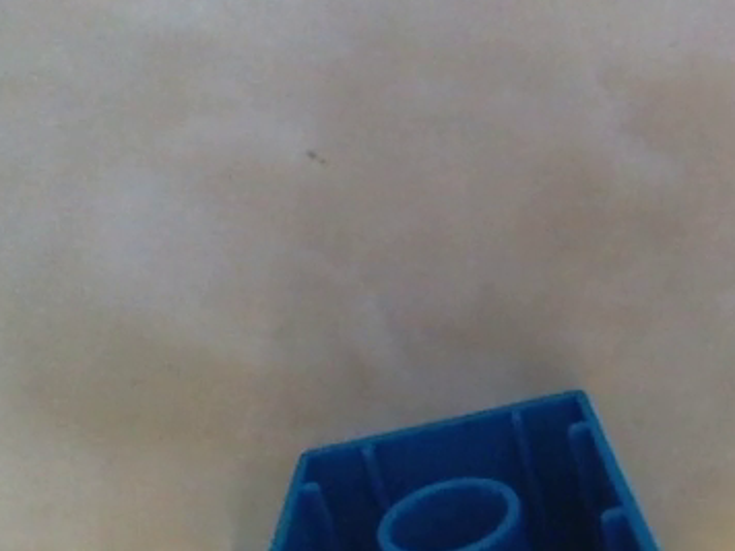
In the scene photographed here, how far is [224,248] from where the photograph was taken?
83 millimetres

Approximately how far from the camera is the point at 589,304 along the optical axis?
3.22 inches

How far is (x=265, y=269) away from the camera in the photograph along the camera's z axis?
8.3 centimetres

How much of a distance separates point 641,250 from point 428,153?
2.3 centimetres

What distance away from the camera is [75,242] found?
0.084m

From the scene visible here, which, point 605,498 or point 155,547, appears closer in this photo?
point 605,498

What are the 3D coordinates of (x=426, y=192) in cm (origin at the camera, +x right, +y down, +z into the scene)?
(0.6, -0.8, 8.0)

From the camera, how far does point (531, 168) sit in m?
0.079

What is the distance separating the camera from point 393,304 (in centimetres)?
8.3

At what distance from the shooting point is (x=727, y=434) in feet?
0.276

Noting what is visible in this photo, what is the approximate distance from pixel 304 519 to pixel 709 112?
0.055m

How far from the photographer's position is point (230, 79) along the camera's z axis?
0.079 m

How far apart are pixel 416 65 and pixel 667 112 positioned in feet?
0.081

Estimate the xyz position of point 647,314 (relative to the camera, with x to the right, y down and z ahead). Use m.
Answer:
(0.029, 0.004, 0.082)

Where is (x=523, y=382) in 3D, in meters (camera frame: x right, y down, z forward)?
(0.017, 0.011, 0.084)

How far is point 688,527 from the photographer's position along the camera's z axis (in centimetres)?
8.8

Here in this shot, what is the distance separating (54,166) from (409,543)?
0.165 feet

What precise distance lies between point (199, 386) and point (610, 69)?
52 mm
